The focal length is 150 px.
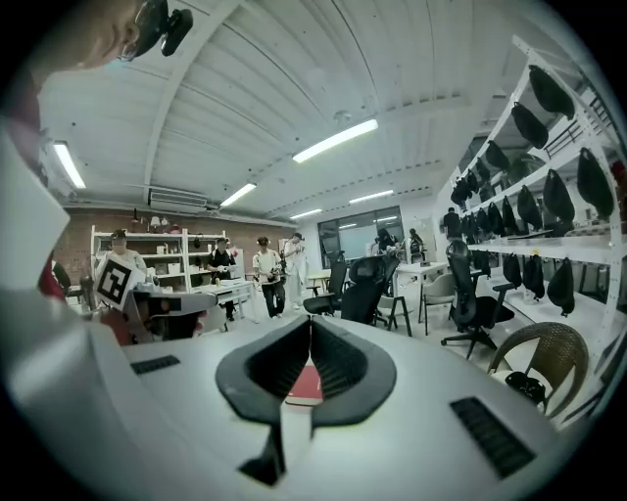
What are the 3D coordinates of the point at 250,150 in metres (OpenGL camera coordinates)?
(-0.993, 1.513, -2.023)

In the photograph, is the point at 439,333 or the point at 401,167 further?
the point at 401,167

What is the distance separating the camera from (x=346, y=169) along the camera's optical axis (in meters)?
2.962

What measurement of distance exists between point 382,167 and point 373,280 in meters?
3.067

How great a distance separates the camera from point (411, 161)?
262.2cm

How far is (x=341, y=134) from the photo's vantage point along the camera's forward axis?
4.884 ft

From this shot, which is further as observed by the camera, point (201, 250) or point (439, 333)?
point (201, 250)

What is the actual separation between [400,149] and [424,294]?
2513 millimetres

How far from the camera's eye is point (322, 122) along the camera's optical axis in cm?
166.8

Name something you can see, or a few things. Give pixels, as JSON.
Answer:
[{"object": "red book", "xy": [305, 384]}]

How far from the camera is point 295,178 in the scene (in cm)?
314.8

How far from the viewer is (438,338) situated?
4.105ft

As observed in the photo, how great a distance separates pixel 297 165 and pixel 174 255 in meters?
3.210

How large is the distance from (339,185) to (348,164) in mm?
937

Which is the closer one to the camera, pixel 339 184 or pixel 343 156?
pixel 343 156

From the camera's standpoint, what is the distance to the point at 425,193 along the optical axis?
12.404ft

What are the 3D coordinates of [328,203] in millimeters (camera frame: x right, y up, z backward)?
(511, 1329, -4579)

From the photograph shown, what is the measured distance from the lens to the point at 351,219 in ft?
16.121
